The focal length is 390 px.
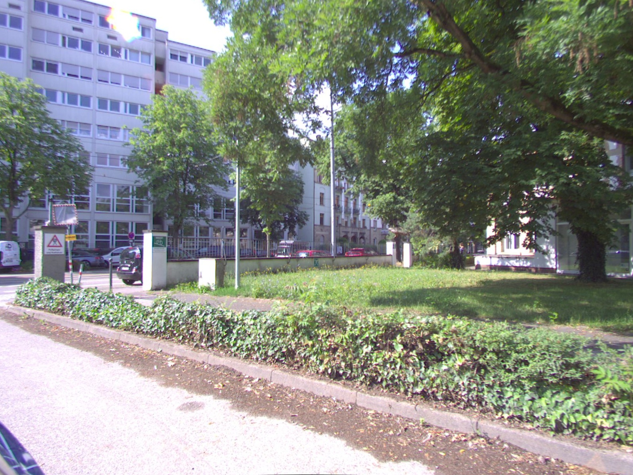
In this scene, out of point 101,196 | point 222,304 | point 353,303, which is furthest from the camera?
point 101,196

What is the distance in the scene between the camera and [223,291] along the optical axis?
10860 mm

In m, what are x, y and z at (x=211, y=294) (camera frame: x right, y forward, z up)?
(-3.05, 11.50, -1.61)

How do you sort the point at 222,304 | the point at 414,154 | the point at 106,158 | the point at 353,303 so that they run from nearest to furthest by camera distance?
the point at 353,303 < the point at 222,304 < the point at 414,154 < the point at 106,158

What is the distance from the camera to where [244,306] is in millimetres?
9600

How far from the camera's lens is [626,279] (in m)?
12.9

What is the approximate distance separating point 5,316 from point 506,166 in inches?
509

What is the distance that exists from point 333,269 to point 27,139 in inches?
779

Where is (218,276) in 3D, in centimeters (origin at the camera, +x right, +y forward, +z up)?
(-279, 1123, -107)

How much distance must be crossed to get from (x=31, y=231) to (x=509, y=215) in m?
40.7

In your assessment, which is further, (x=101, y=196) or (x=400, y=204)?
(x=101, y=196)

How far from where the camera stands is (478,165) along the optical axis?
10412mm

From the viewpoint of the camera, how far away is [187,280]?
12.5 metres

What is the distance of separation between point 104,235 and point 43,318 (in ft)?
116

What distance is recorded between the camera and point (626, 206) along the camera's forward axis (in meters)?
10.7

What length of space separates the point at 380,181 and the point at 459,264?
1181cm

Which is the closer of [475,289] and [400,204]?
[475,289]

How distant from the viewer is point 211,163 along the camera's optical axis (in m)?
34.2

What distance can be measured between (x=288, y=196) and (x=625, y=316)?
58.6ft

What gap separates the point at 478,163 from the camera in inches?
409

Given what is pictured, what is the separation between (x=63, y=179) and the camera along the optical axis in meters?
26.1

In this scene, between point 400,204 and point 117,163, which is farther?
point 117,163

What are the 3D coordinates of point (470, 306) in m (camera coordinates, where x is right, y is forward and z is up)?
(2.96, 7.59, -1.29)
